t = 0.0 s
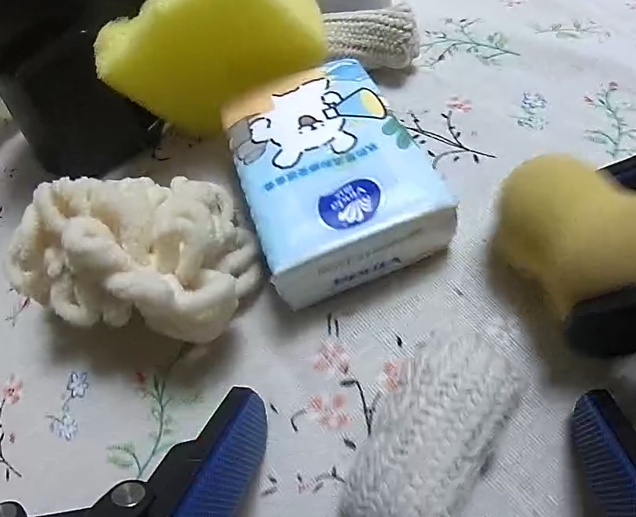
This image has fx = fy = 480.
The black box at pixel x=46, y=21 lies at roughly 14.1 cm from the camera.
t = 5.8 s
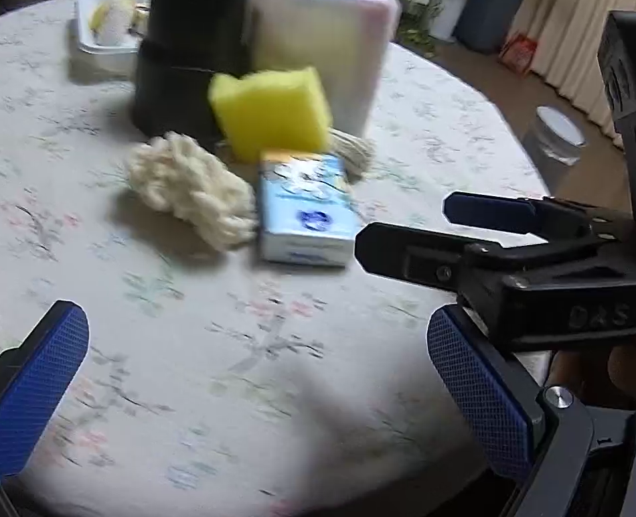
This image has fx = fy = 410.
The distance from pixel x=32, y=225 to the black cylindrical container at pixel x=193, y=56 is 14.5 cm.
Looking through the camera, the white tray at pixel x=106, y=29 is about 32.4 cm away.
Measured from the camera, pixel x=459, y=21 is 236.9 cm away.
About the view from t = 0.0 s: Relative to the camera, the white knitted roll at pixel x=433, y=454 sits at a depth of 9.4 cm.
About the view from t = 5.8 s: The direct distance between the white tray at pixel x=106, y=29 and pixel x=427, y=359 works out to 40.1 cm.
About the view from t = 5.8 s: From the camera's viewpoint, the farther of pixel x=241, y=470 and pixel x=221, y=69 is pixel x=221, y=69.
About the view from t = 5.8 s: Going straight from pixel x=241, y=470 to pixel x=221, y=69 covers 23.4 cm.
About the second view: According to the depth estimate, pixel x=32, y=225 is 19.0 cm from the camera.
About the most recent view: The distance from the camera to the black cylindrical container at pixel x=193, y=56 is 23.1 cm.
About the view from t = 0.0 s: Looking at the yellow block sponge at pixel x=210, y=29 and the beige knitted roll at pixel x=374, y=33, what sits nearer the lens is the yellow block sponge.
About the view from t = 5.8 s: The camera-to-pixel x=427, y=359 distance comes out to 20.9 cm.
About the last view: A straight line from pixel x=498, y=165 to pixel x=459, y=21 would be 259.9 cm long.
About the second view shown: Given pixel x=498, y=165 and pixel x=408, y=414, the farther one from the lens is pixel x=498, y=165.
